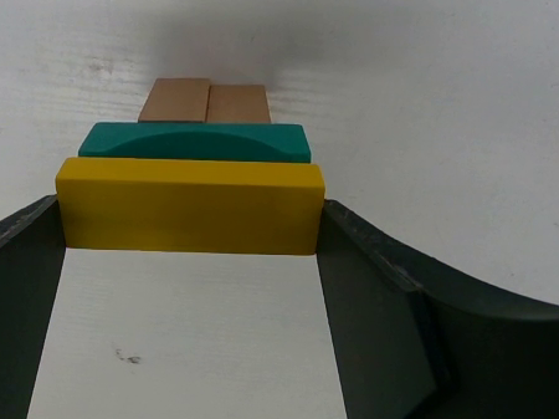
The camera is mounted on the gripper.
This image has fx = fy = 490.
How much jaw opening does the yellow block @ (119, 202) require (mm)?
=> 26
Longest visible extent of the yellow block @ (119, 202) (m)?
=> 0.073
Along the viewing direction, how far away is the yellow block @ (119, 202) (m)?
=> 0.137
